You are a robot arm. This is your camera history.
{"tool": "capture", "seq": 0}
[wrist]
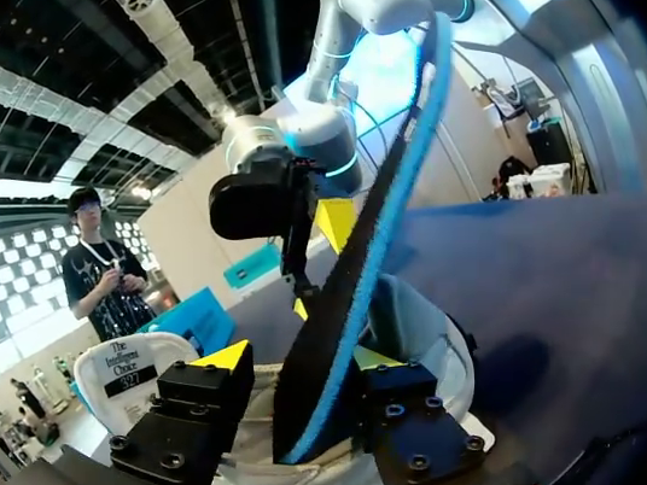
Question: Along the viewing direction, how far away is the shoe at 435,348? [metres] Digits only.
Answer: 0.11

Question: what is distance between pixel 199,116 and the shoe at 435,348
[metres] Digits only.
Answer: 7.29

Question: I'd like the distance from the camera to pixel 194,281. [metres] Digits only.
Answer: 2.35

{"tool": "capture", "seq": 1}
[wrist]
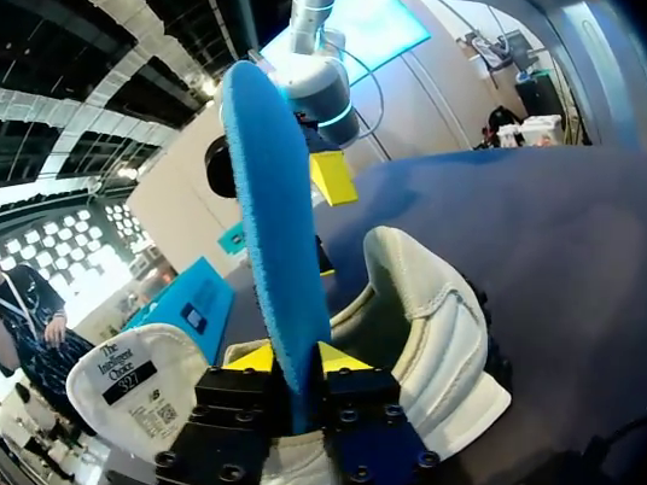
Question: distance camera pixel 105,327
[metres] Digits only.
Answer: 4.70

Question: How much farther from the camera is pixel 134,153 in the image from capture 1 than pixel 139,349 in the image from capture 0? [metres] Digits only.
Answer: 5.60

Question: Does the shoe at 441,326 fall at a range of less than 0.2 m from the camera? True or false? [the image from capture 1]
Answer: true

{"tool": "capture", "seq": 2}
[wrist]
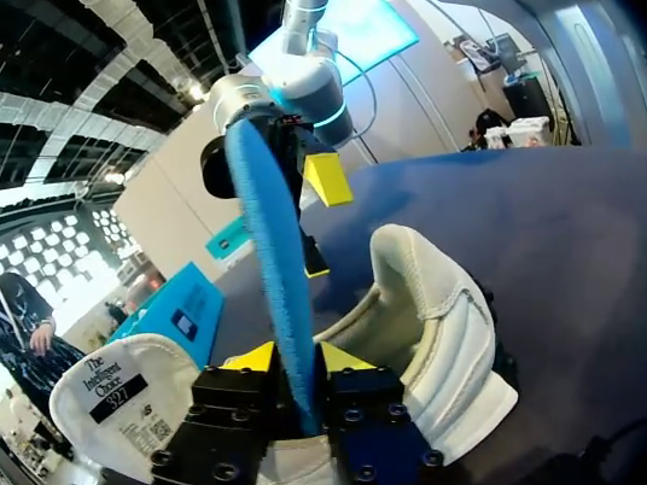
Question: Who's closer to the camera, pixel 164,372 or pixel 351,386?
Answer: pixel 351,386

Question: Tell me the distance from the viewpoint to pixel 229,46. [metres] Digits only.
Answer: 4.64

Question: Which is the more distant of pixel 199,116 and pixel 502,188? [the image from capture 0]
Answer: pixel 199,116

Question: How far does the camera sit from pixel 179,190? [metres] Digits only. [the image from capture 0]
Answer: 2.19

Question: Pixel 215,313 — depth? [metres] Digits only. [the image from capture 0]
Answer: 0.59

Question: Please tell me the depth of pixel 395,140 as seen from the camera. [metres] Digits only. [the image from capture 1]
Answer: 2.22

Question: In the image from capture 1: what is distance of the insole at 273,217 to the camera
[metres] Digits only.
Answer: 0.09

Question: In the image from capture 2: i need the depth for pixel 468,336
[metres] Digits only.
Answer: 0.09

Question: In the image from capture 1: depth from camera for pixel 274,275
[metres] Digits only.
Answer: 0.09

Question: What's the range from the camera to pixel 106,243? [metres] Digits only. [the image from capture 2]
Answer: 5.40

